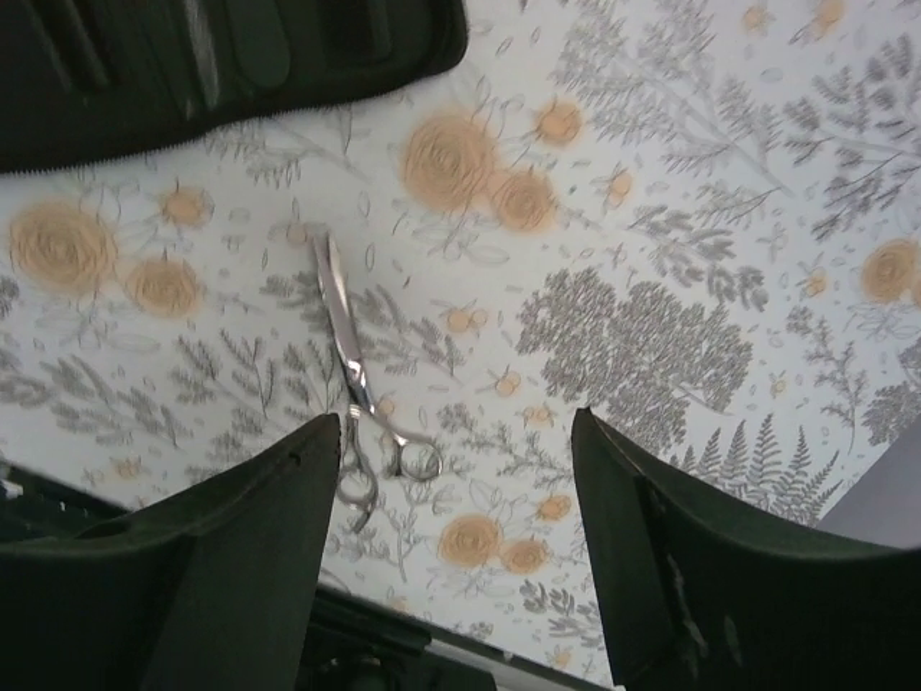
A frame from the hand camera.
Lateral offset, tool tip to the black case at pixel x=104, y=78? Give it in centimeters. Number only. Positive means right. -13.5
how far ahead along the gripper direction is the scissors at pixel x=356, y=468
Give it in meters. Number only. 0.068
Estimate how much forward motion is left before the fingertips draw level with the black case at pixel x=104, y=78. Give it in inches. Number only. 5.3
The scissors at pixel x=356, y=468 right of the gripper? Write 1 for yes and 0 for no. 0
